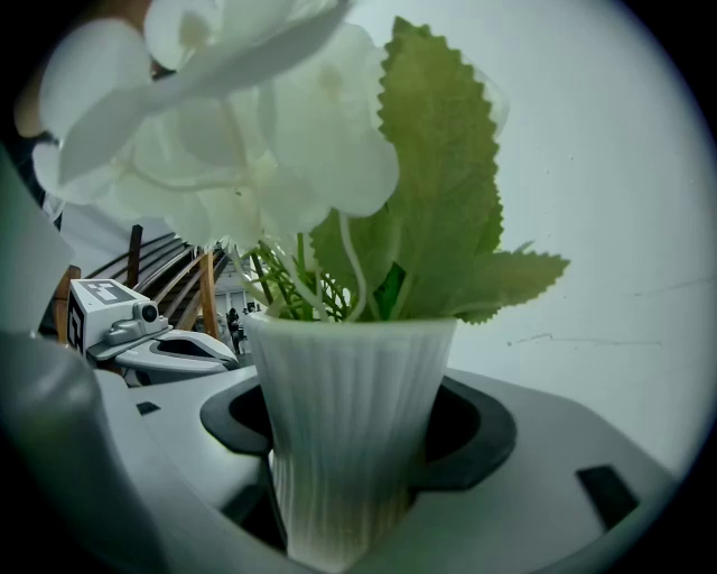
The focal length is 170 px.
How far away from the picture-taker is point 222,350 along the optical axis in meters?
0.11
